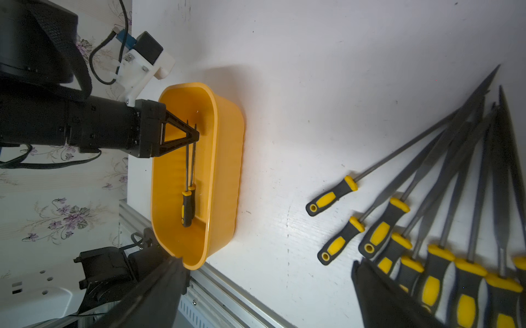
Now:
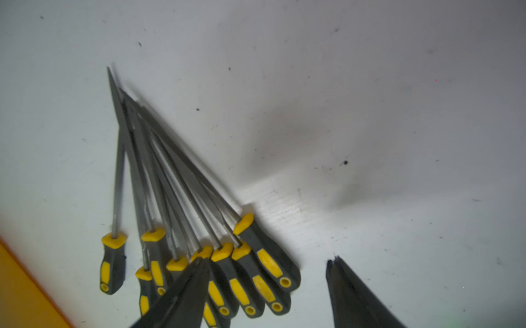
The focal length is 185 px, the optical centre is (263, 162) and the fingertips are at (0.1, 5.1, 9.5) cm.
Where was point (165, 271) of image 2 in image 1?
[389, 238]
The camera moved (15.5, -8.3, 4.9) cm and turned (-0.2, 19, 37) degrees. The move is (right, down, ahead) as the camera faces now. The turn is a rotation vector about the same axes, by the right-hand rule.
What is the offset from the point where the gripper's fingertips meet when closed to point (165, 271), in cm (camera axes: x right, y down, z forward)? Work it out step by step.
Same point in image 1: (389, 238)
Lens distortion: small
With the camera's turn undone = (389, 238) rotated by (0.2, -19, -37) degrees = (332, 166)
Disparity in x = 332 - 165 = 167 px
Pixels from centre = 332 - 263 = 69 px
Depth = (focal length * move right - pixels from centre * move ahead) / disparity = (185 * 15.5 - 69 * 4.9) / 167 = (2867.5 - 338.1) / 167 = 2529.4 / 167 = 15.1 cm
Right of the camera ~ -8.1 cm
Down from the camera ~ 8.3 cm
From the fingertips = (right, down, depth) - fingertips = (-8.1, 8.3, 15.1) - (0.1, 5.1, 9.5) = (-8.2, 3.2, 5.6) cm
Between the fingers? no
